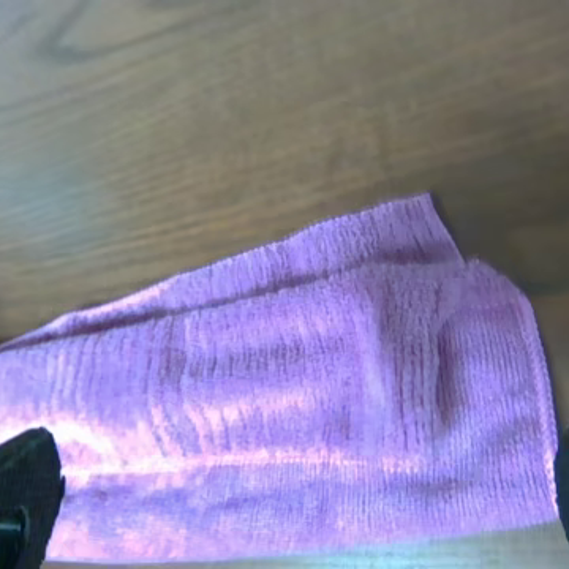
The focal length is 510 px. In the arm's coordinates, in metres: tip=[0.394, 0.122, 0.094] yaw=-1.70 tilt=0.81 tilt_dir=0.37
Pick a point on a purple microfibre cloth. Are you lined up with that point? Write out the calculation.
Purple microfibre cloth: pixel (291, 403)
Where the gripper would land if it went straight down: (418, 447)
Error right in the image ~ -0.047 m
Error up in the image ~ 0.015 m
Image right, in the arm's axes = (cos(yaw), sin(yaw)) = (cos(-1.70), sin(-1.70)) = (-0.129, -0.992)
Image up, in the arm's axes = (-sin(yaw), cos(yaw)) = (0.992, -0.129)
Move = error right * image right + error up * image up = -0.047 * (-0.129, -0.992) + 0.015 * (0.992, -0.129) = (0.021, 0.045) m
New position = tip + move = (0.394, 0.122) + (0.021, 0.045) = (0.415, 0.167) m
Distance to move = sqrt(0.021**2 + 0.045**2) = 0.050 m
Lined up (within 0.02 m)? 0.050 >= 0.02, so no
